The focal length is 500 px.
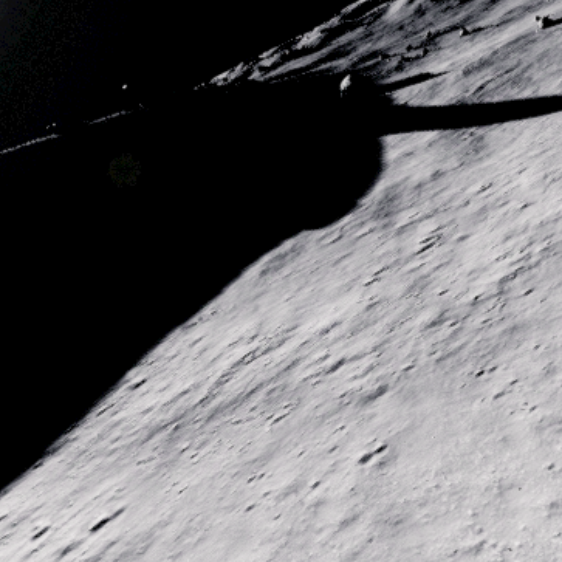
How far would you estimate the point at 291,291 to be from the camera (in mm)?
27037

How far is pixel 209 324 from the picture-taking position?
28.4 metres

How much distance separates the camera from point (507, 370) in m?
14.4

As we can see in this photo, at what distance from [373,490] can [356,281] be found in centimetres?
1309

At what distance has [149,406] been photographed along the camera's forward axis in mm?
23317

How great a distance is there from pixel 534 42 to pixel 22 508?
56270 mm

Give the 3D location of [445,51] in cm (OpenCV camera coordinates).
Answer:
(2525, -3632, 7950)

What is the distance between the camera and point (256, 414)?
59.5ft

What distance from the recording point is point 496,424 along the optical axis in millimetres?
12817

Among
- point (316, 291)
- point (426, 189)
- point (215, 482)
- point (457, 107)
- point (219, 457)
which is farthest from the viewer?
point (457, 107)

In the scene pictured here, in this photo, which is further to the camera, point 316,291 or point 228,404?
point 316,291

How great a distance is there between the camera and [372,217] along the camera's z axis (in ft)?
107

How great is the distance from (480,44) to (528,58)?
29033mm

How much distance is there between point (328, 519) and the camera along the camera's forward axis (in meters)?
12.4

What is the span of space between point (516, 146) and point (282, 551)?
28740 mm

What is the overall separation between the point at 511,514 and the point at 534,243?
12515 mm

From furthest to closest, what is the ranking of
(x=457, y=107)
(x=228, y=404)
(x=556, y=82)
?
(x=457, y=107)
(x=556, y=82)
(x=228, y=404)

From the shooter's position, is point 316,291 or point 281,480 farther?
point 316,291

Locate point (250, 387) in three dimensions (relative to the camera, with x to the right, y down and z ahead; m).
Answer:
(-1.36, 4.12, 20.01)

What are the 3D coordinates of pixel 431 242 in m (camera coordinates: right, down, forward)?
(6.96, -1.98, 25.00)

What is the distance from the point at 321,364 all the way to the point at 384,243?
417 inches

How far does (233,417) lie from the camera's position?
18.7 m

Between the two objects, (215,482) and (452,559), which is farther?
(215,482)
